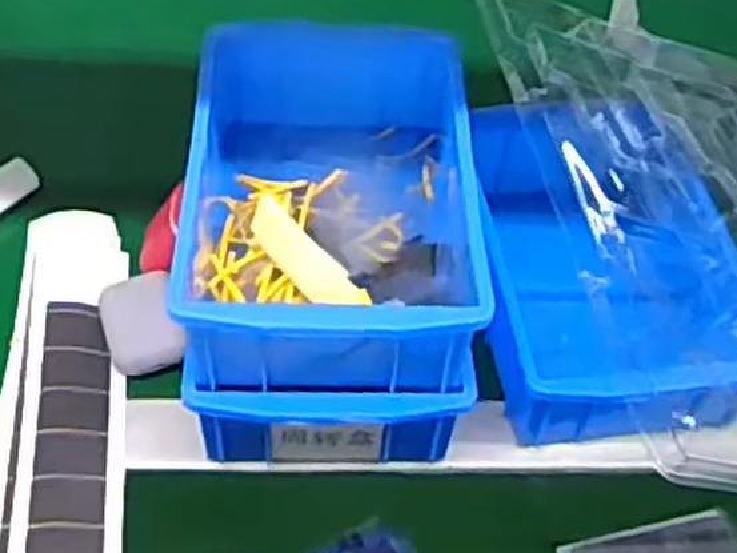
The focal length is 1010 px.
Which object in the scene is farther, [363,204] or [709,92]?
[709,92]

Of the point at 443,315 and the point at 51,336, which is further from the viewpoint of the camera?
the point at 51,336

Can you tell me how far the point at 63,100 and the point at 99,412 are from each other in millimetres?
291

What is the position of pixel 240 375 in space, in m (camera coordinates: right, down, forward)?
(-0.056, 0.043, 0.445)

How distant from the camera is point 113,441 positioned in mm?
504

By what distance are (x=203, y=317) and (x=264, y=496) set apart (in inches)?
4.94

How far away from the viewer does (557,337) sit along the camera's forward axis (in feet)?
1.88

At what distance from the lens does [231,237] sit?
1.654ft

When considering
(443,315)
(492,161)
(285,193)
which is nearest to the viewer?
(443,315)

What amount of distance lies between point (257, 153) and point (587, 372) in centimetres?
21.7

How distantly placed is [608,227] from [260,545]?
10.06 inches

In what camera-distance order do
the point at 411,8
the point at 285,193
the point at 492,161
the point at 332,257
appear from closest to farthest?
the point at 332,257 < the point at 285,193 < the point at 492,161 < the point at 411,8

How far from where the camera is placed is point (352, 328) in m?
0.42

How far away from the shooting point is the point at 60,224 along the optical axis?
600 millimetres

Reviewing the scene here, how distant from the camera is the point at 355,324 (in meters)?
0.42

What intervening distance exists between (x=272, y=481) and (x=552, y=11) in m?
0.34

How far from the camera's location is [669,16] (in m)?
0.80

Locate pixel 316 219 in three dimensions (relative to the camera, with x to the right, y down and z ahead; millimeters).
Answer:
(-26, -29, 512)

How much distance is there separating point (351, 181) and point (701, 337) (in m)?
0.20

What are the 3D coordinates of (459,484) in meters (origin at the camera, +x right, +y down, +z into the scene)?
(0.047, 0.107, 0.518)

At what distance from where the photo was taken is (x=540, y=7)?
62.9 centimetres

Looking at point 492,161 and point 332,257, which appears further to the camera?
point 492,161

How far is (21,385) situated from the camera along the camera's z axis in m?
0.52
